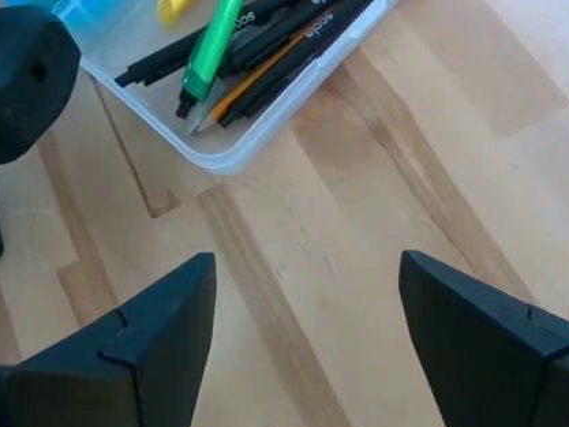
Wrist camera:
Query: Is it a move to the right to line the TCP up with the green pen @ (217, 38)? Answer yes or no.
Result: No.
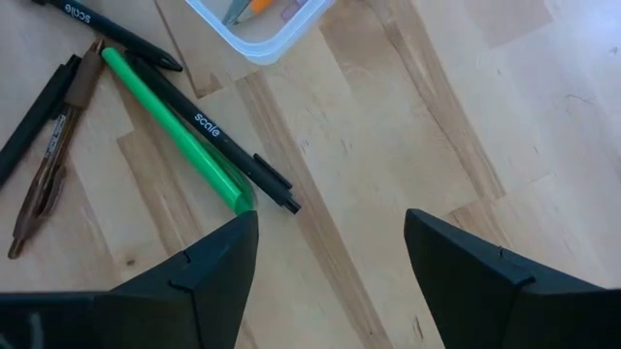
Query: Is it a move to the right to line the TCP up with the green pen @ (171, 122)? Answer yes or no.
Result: No.
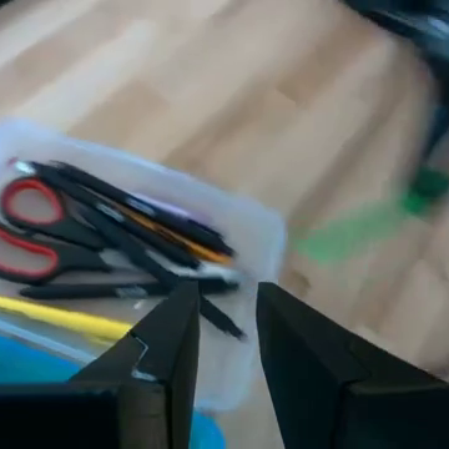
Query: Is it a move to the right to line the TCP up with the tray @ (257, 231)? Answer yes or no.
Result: Yes.
